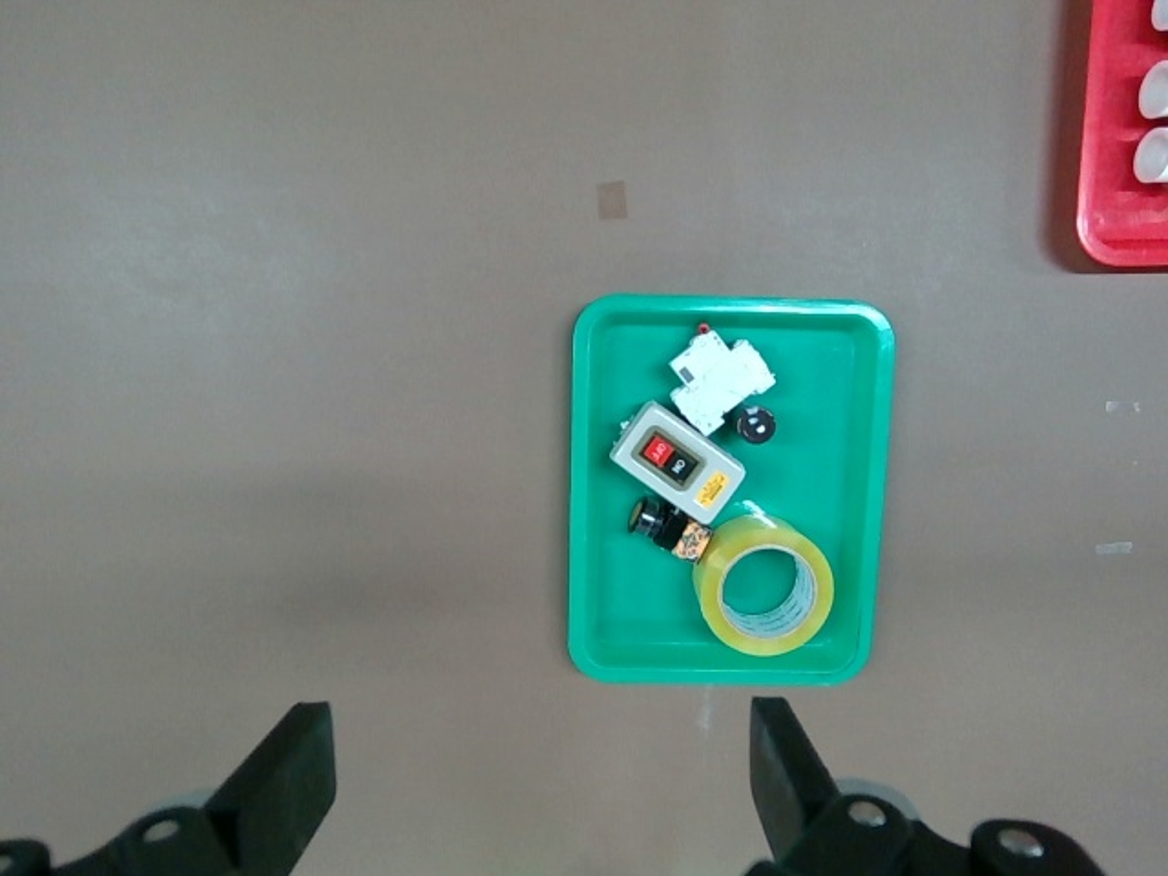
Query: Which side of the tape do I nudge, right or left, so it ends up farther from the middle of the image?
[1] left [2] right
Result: [1]
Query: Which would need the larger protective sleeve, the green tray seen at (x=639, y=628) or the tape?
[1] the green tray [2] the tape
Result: [1]
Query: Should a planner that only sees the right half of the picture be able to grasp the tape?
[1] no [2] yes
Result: [2]
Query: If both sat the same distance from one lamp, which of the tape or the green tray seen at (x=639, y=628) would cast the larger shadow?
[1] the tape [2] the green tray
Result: [2]
